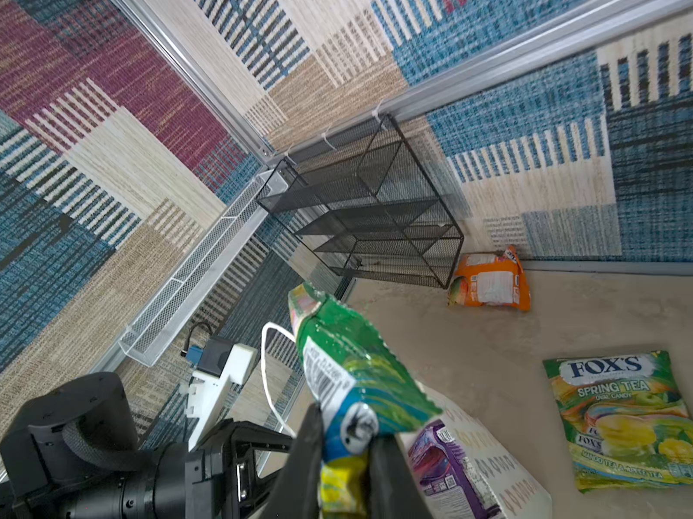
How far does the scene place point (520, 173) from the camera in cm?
48.1

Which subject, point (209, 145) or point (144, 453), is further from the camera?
point (209, 145)

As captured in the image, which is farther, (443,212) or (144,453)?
(443,212)

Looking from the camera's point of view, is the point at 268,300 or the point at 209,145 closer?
the point at 209,145

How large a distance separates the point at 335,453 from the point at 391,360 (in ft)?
0.09

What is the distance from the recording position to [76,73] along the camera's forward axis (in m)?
0.52

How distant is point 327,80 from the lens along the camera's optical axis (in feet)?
1.65

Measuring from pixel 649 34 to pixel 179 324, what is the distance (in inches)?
29.58

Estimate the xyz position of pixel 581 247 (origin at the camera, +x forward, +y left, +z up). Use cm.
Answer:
(52.9, -42.3, 2.0)

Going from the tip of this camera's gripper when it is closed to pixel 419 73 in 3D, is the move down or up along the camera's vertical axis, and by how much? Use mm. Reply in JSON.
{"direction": "up", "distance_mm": 305}

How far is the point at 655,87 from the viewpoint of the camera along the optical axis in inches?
12.83

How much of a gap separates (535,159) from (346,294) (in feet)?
1.89

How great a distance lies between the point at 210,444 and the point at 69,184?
53.5 cm

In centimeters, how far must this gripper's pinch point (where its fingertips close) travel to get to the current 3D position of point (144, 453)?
26.1

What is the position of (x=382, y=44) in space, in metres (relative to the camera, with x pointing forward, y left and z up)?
(0.416, -0.051, 0.289)

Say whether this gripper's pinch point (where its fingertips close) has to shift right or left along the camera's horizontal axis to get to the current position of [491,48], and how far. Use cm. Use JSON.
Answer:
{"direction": "right", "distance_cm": 16.8}

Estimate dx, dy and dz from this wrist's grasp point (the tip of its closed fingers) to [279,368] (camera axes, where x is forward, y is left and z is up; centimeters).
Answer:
(71.0, 18.4, -23.1)

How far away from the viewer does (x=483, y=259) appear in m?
0.60

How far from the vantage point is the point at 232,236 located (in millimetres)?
630

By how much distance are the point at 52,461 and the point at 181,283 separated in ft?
1.38

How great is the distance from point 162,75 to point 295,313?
2.398 feet

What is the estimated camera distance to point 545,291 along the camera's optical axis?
1.751ft

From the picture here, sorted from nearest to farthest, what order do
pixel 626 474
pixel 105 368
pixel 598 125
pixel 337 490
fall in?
1. pixel 337 490
2. pixel 626 474
3. pixel 598 125
4. pixel 105 368

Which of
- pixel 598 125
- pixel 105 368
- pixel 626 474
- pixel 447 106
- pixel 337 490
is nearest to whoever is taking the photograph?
pixel 337 490

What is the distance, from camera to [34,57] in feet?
1.57

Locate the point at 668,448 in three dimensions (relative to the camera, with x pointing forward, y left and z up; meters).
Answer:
(0.324, -0.352, -0.193)

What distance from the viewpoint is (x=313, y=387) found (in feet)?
0.28
